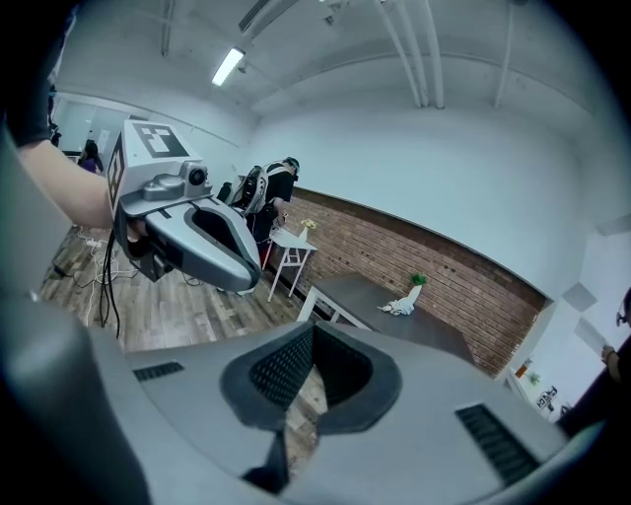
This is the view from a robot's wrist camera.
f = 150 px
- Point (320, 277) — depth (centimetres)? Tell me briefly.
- 179 centimeters, roughly.
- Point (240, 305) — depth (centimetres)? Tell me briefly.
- 138 centimeters, roughly.
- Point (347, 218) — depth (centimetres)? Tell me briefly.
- 165 centimeters, roughly.
